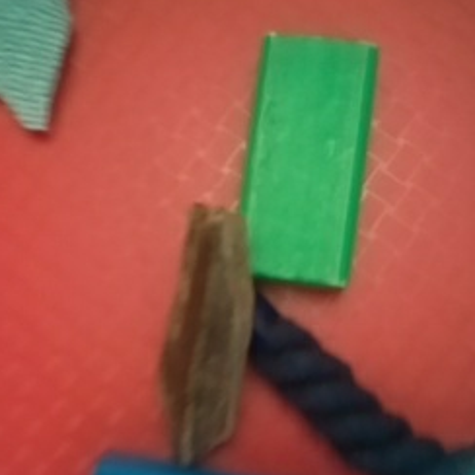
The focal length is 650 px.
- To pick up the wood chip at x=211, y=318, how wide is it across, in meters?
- Around 0.020 m
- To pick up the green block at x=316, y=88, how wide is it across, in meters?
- Around 0.029 m
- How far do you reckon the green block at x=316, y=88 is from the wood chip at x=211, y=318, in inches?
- Around 2.5 in
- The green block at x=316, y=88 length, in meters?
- Around 0.062 m
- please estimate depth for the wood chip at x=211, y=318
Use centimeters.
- Around 15.6 cm
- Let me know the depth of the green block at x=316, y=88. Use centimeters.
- Around 16.1 cm
